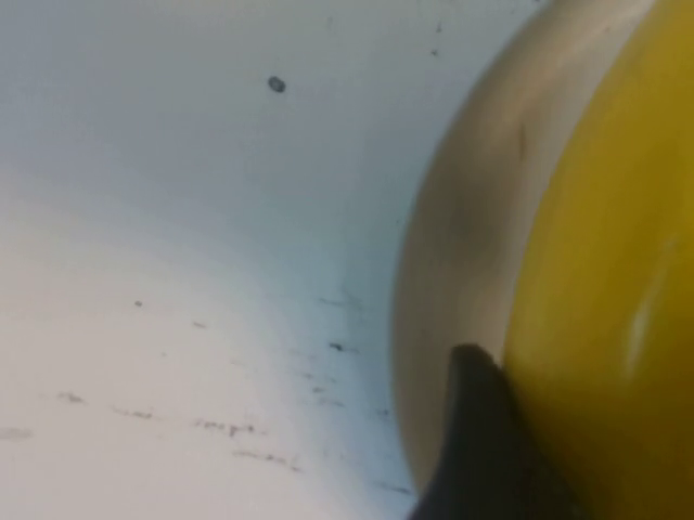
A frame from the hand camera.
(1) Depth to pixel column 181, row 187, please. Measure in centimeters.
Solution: About 15.6 cm.
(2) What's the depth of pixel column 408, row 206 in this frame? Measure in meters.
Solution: About 0.157 m.
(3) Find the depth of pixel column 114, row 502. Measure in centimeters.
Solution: About 17.2 cm.
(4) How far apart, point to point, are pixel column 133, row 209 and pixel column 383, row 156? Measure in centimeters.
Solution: About 6.1 cm.
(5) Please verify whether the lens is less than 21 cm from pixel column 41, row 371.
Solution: Yes.
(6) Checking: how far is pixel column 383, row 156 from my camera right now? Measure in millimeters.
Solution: About 156 mm.
